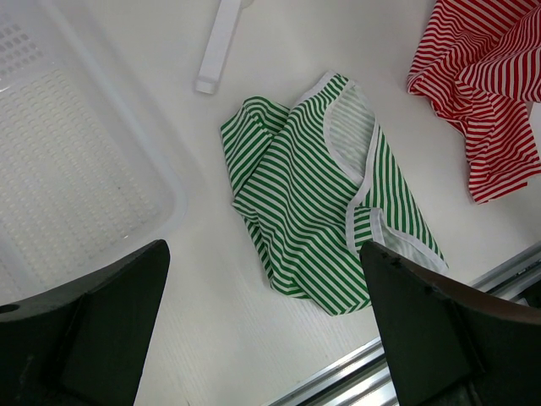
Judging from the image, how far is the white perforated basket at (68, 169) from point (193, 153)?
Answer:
169 mm
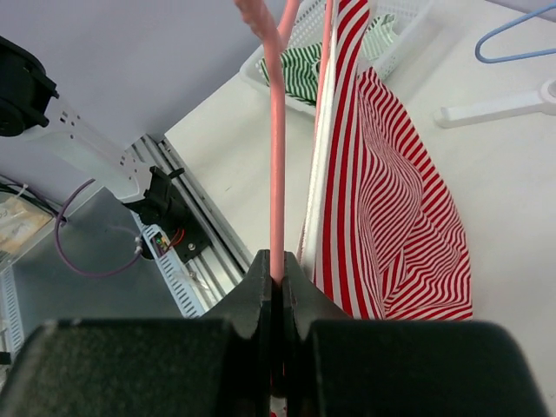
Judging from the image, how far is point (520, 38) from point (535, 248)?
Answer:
416 mm
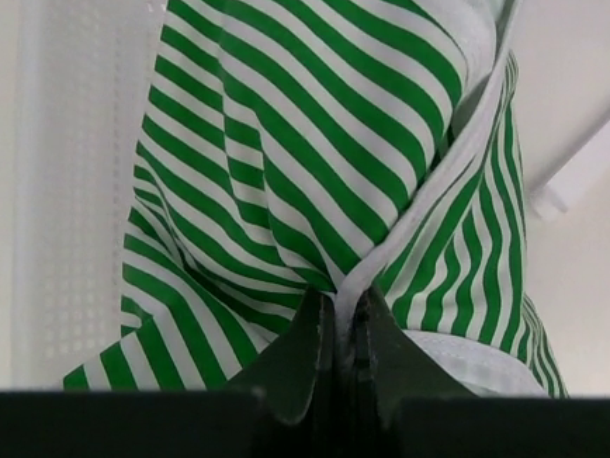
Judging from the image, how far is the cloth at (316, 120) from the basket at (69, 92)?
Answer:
302 mm
